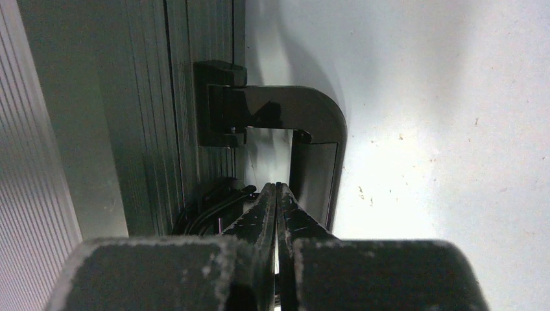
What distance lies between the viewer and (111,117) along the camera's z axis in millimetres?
86

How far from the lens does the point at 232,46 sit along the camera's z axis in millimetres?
133

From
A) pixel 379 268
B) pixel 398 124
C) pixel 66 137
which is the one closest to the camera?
pixel 379 268

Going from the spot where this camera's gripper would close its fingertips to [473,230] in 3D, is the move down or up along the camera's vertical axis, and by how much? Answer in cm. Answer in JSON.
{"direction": "down", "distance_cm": 1.9}

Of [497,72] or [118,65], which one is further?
[497,72]

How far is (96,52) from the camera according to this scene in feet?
0.259

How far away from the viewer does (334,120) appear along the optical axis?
0.130 metres

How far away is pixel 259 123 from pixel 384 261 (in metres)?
0.096

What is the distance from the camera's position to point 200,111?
0.117 meters

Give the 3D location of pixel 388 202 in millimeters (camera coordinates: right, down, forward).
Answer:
(59, 25, 149)

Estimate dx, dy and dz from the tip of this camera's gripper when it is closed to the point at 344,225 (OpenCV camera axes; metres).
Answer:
(0.041, 0.024, 0.016)

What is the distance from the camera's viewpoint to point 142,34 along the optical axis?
0.089 metres

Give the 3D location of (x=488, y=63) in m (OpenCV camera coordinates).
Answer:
(0.085, -0.037, 0.111)

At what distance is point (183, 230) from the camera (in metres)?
0.125

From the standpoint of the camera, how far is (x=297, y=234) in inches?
3.15

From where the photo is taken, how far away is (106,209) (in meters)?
0.096

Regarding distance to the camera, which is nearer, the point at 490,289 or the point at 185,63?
the point at 185,63

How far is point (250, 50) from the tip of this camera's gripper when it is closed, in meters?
0.077

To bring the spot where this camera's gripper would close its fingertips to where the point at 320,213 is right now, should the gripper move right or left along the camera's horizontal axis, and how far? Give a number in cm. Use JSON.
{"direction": "right", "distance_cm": 2.3}

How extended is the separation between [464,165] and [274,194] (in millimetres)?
88

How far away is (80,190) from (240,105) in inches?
2.58

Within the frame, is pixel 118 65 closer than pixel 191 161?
Yes

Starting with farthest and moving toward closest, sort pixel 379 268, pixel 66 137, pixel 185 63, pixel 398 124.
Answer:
1. pixel 398 124
2. pixel 185 63
3. pixel 66 137
4. pixel 379 268

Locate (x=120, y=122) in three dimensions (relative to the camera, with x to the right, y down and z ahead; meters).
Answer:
(-0.050, -0.011, 0.089)

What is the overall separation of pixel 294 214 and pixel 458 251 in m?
0.066

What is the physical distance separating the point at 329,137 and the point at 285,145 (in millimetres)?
40

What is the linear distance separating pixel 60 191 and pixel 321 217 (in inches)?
4.48
